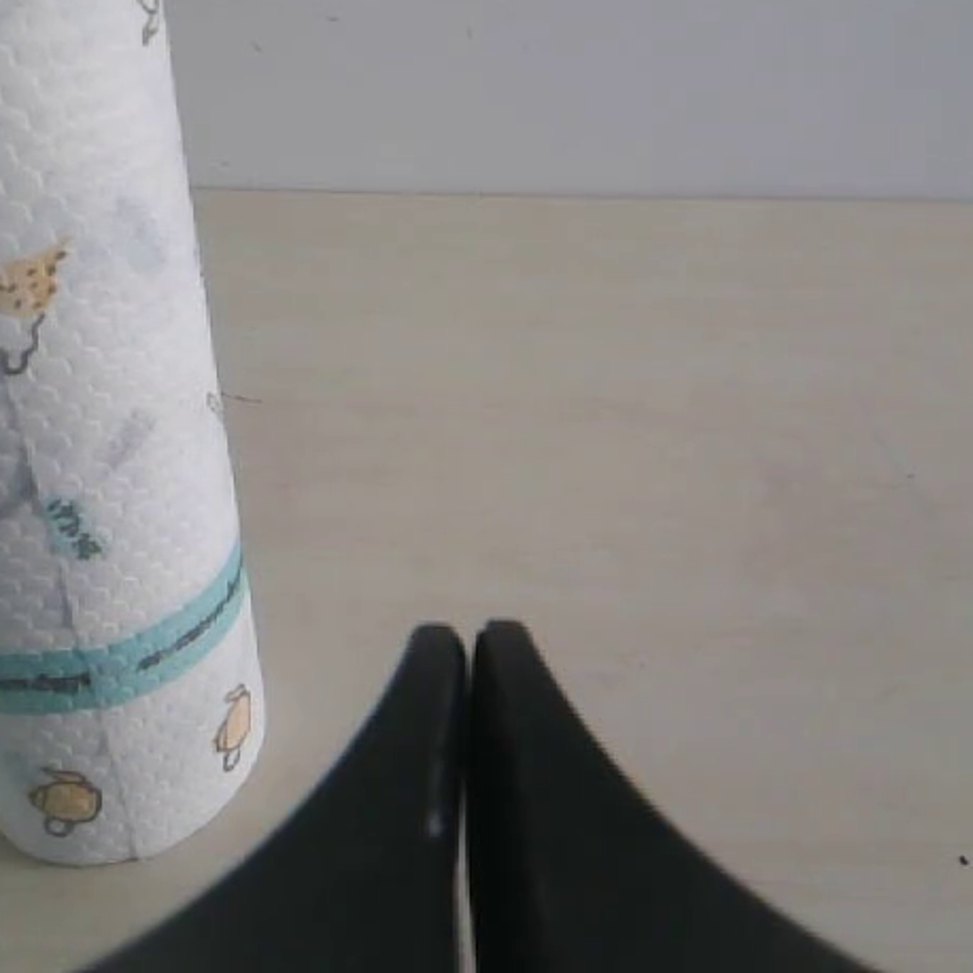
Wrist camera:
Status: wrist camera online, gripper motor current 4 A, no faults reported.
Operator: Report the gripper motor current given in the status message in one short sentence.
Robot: The gripper motor current is 4 A.
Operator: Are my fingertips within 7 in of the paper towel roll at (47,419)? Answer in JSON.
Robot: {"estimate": true}
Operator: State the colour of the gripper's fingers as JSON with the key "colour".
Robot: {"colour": "black"}
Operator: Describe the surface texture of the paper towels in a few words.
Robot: Embossed, quilted-looking bumps
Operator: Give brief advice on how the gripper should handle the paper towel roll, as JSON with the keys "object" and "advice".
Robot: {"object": "paper towel roll", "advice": "Grip it gently around its sides, since the soft paper can dent or tear if squeezed hard."}
